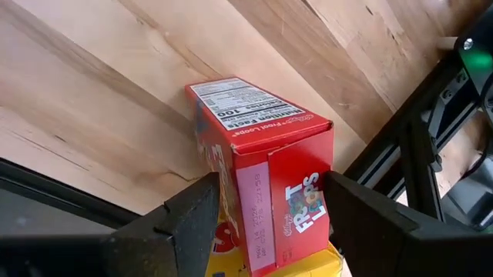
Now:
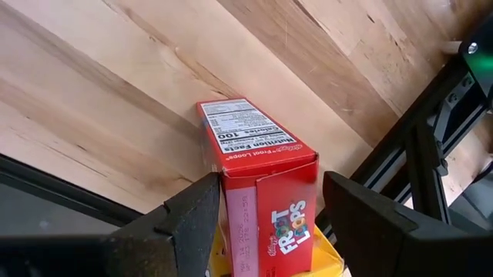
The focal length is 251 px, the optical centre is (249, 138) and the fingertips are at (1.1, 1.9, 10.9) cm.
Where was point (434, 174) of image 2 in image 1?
[428, 170]
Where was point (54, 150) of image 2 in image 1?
[29, 141]
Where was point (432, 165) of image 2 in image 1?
[426, 161]
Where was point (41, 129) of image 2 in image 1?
[14, 118]
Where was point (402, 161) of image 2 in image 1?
[395, 157]
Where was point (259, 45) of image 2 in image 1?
[254, 33]
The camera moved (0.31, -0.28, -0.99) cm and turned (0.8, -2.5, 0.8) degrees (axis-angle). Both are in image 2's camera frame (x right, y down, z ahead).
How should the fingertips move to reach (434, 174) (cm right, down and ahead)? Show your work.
Same point in image 1: (428, 170)
Lens distortion: small
With the camera's turn undone = (428, 170) rotated by (-0.8, 2.5, -0.8) degrees = (446, 172)
Shift in x = 446 - 434 = 12 px
Pixels from centre = 446 - 249 = 197 px
Depth = (focal length * move right - pixels from centre * move ahead) / shift = (251 * 0.31 - 197 * (-0.99)) / 12 = (77.81 - (-195.03)) / 12 = 272.84 / 12 = 22.7 cm
Right of the camera = (x - centre x) * depth / focal length = (434 - 249) * 22.7 / 251 = 16.7 cm
Down from the camera = (y - centre y) * depth / focal length = (174 - 138) * 22.7 / 251 = 3.3 cm
From the fingertips = (right, down, depth) - fingertips = (16.7, 3.3, 22.7) - (1.1, 1.9, 10.9) = (15.6, 1.4, 11.8) cm
If I closed now, would that point be between the fingertips? no
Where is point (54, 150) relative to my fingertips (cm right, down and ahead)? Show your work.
Same point in image 1: (29, 141)
Lens distortion: small
With the camera's turn undone = (29, 141) rotated by (-0.8, 2.5, -0.8) degrees = (48, 147)
Shift in x = 48 - 54 = -6 px, too small to triangulate
Depth: about 18.5 cm
Right of the camera: about -14.6 cm
Down from the camera: about 0.9 cm
From the fingertips = (right, down, depth) - fingertips = (-14.6, 0.9, 18.5) - (1.1, 1.9, 10.9) = (-15.7, -1.0, 7.6) cm
If I closed now, would that point be between the fingertips? no
